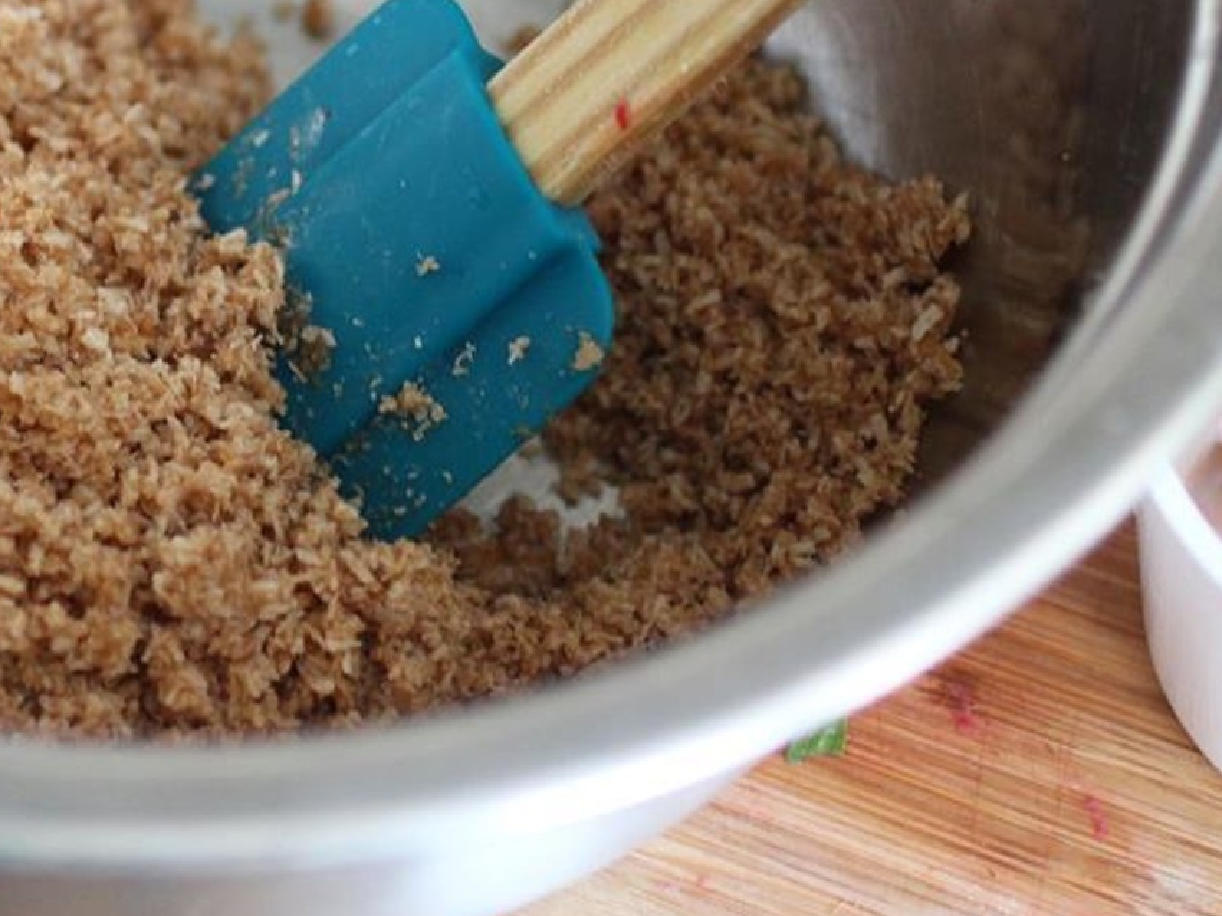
Query: depth from camera for the point at 245,190
Measure in cm.
Result: 42.3 centimeters
Query: what depth is the spatula head at
Measure in cm.
Result: 40.7 centimeters
Query: Estimate how far the point at 1145,650 lies from the point at 696,335 in the physical scene. Measure in cm.
Result: 6.7 centimeters
